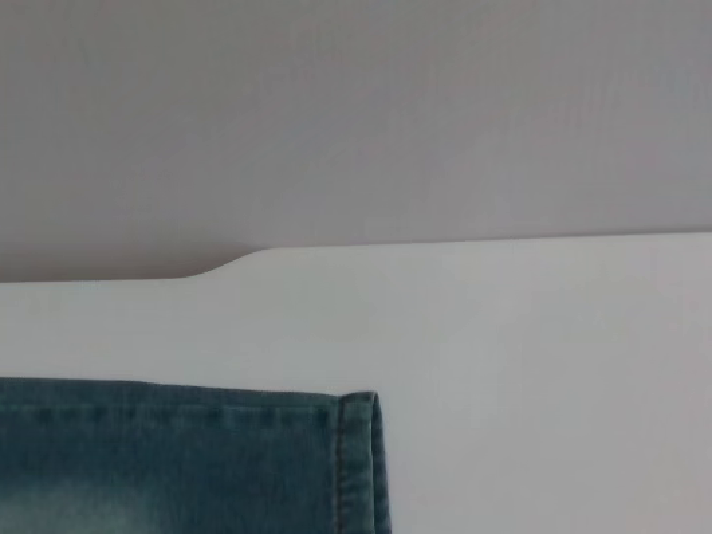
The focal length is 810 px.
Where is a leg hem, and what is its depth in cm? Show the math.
Position in the image: (357, 522)
Opposite edges: (335, 518), (388, 518)
Size in pixels = 388 − 335 = 53 px
Actual size ≈ 2.3 cm
Distance = focal length × actual size / size in pixels = 810 × 2.3 / 53 = 35.2 cm
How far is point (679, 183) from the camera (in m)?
0.438
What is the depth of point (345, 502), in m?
0.371
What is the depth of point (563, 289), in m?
0.452
